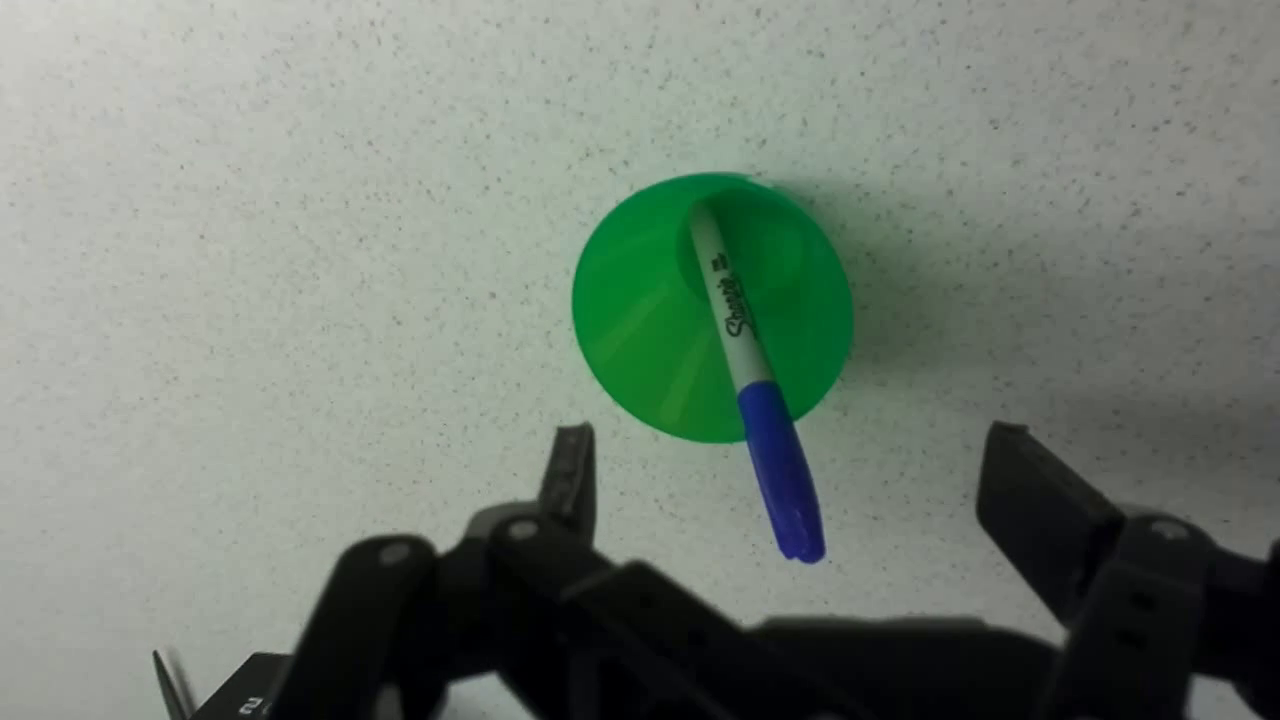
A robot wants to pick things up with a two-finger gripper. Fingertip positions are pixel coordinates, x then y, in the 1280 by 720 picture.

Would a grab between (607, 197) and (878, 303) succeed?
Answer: Yes

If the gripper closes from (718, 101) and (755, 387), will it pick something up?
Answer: No

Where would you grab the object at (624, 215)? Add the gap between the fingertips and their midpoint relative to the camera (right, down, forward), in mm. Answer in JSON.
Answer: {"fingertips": [[571, 331], [878, 322]], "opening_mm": 89, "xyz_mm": [21, -10, 211]}

